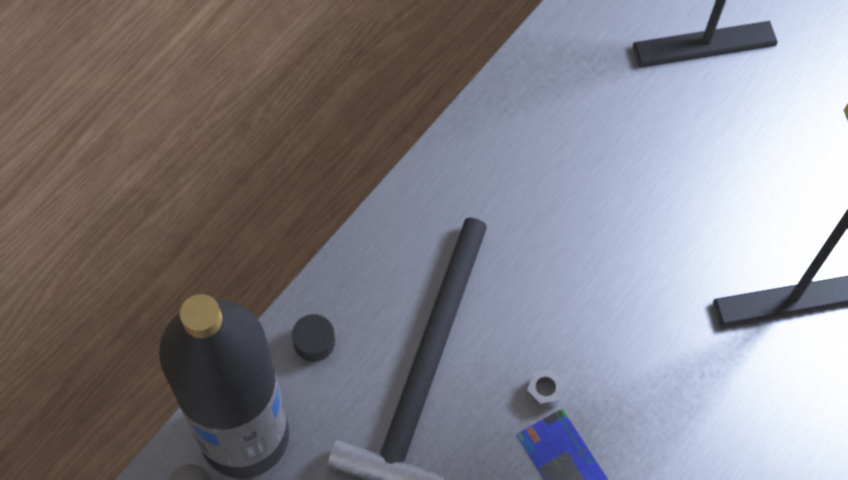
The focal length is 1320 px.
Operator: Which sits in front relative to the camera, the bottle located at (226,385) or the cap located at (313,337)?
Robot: the bottle
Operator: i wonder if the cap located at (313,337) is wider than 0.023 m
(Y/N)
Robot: Y
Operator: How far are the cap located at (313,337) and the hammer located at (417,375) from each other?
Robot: 0.1 m
